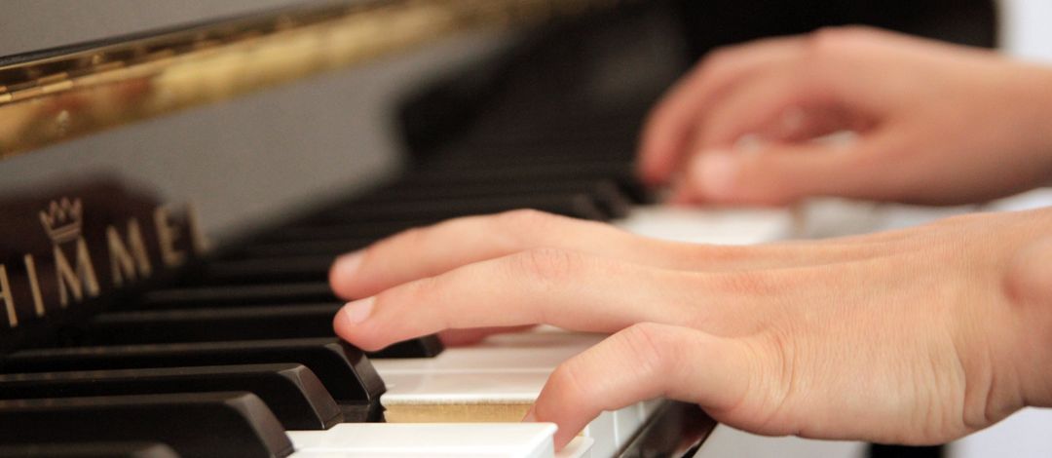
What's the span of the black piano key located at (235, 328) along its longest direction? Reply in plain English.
Roughly 90 mm.
